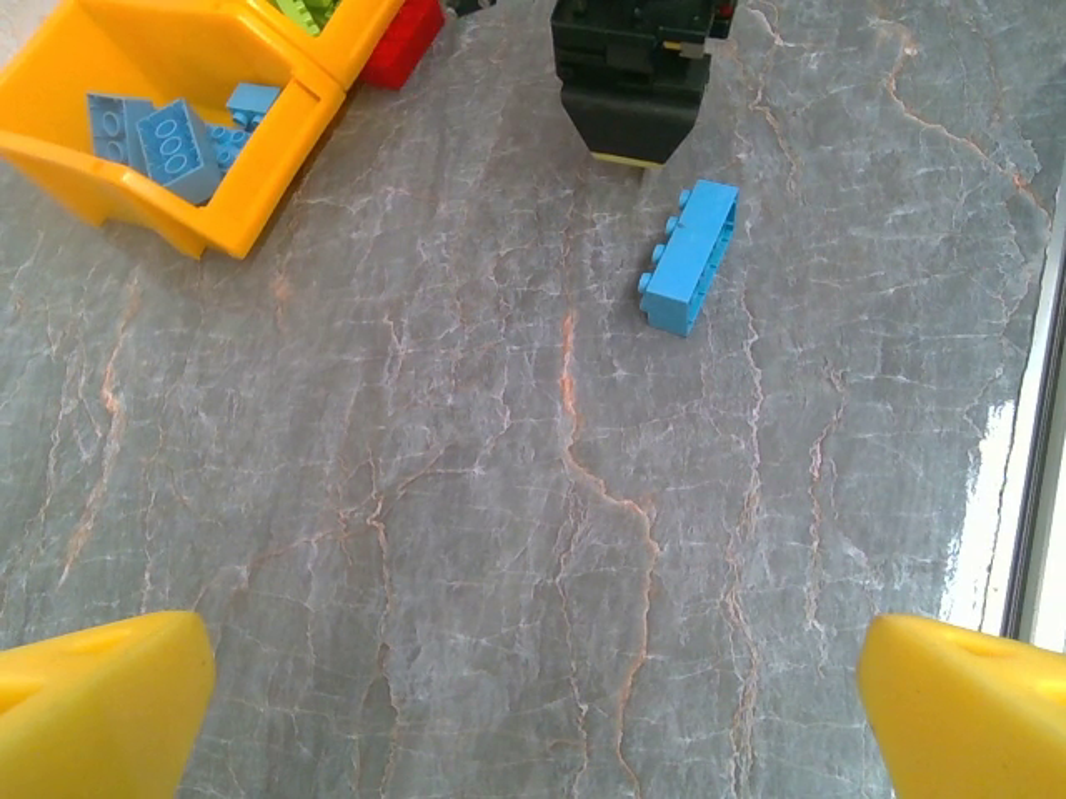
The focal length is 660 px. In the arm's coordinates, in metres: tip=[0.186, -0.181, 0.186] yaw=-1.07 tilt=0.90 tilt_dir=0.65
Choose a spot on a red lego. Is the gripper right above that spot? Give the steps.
Red lego: pixel (417, 25)
Going straight down, the gripper lands at: (624, 680)
Gap right in the picture ~ -0.102 m
Gap up in the picture ~ 0.378 m
Picture right, in the arm's axes = (cos(yaw), sin(yaw)) = (cos(-1.07), sin(-1.07)) = (0.480, -0.877)
Picture up, in the arm's axes = (-sin(yaw), cos(yaw)) = (0.877, 0.480)
Move = gap right * picture right + gap up * picture up = -0.102 * (0.480, -0.877) + 0.378 * (0.877, 0.480) = (0.283, 0.271) m
Goal = tip + move = (0.186, -0.181) + (0.283, 0.271) = (0.469, 0.090) m
Distance to move = sqrt(0.283**2 + 0.271**2) = 0.392 m
Lined up (within 0.02 m)? 0.392 >= 0.02, so no
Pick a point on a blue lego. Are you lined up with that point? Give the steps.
Blue lego: pixel (687, 262)
Going straight down, the gripper lands at: (624, 680)
Gap right in the picture ~ 0.041 m
Gap up in the picture ~ 0.166 m
Picture right, in the arm's axes = (cos(yaw), sin(yaw)) = (cos(-1.07), sin(-1.07)) = (0.480, -0.877)
Picture up, in the arm's axes = (-sin(yaw), cos(yaw)) = (0.877, 0.480)
Move = gap right * picture right + gap up * picture up = 0.041 * (0.480, -0.877) + 0.166 * (0.877, 0.480) = (0.165, 0.044) m
Goal = tip + move = (0.186, -0.181) + (0.165, 0.044) = (0.351, -0.137) m
Distance to move = sqrt(0.165**2 + 0.044**2) = 0.171 m
Lined up (within 0.02 m)? 0.171 >= 0.02, so no
